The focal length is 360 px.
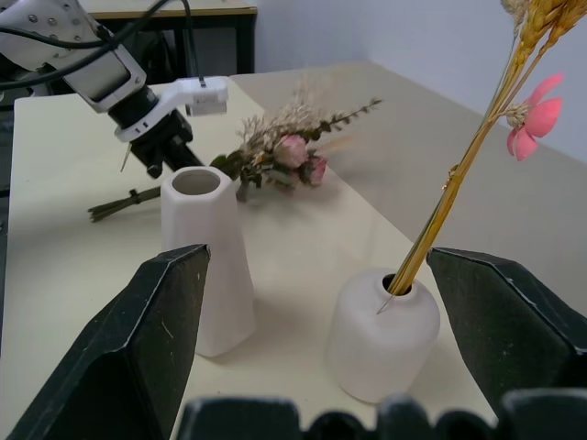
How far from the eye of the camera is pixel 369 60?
35.30 inches

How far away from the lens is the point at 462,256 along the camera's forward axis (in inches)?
3.44

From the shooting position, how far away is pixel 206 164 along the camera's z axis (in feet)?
1.683

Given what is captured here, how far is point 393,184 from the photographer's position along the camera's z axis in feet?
1.688

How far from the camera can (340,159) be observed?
1.814 feet

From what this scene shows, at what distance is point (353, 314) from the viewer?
0.240 meters

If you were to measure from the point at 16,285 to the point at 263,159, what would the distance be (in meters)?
0.286

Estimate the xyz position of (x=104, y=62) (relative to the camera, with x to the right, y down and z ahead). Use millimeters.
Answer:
(-160, -136, 311)

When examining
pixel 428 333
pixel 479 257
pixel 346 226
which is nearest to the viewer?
pixel 479 257

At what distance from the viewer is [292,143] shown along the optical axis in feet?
1.454

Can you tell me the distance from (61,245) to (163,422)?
1.269ft

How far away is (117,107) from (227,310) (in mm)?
227

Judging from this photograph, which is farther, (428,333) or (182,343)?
(428,333)

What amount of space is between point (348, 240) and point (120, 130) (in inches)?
10.51

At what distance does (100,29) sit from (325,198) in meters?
0.299

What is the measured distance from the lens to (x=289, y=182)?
47.7cm

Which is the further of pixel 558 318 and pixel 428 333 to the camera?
pixel 428 333

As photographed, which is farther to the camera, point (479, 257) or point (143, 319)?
point (479, 257)

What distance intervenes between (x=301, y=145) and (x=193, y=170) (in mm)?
237

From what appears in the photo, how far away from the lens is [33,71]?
28.5 cm

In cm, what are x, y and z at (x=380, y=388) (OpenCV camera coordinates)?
(6.1, 11.3, 24.3)

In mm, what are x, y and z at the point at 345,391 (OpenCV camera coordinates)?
(42, 130, 272)

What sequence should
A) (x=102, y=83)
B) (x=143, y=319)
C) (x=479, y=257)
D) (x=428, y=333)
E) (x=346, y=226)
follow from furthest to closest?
(x=346, y=226), (x=102, y=83), (x=428, y=333), (x=479, y=257), (x=143, y=319)
